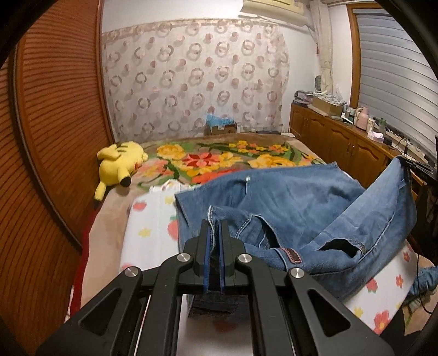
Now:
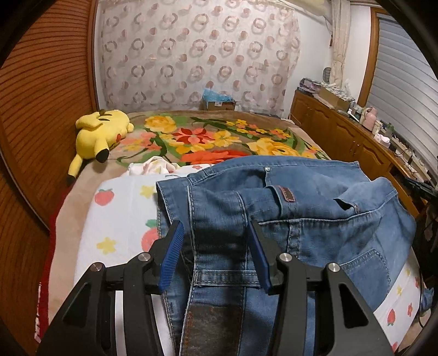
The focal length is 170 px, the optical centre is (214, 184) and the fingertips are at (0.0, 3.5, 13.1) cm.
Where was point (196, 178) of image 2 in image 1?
[200, 189]
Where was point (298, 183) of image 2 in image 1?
[272, 187]
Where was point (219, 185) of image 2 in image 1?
[214, 192]
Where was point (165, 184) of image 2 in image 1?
[180, 196]
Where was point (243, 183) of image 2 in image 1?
[231, 189]
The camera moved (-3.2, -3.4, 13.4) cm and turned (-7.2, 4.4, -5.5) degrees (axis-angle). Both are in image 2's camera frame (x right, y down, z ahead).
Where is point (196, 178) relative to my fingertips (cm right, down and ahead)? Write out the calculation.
Match in image 1: (200, 189)
Lens distortion: too large to triangulate
Depth: about 21.8 cm
Right of the camera = (x - centre x) * depth / focal length = (196 - 214) * 21.8 / 170 = -2.3 cm
Down from the camera = (y - centre y) * depth / focal length = (178 - 184) * 21.8 / 170 = -0.8 cm
From the fingertips = (right, down, depth) - fingertips = (-2.3, -0.8, 21.8) - (0.0, 3.5, 13.1) = (-2.3, -4.3, 8.7) cm
Between the fingers? no
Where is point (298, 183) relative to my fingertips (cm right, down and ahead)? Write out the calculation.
Match in image 1: (272, 187)
Lens distortion: too large to triangulate
Depth: about 24.0 cm
Right of the camera: about 13.0 cm
Down from the camera: about -0.1 cm
From the fingertips = (right, down, depth) - fingertips = (13.0, -0.1, 24.0) - (0.0, 3.5, 13.1) = (13.0, -3.6, 10.9) cm
Between the fingers? no
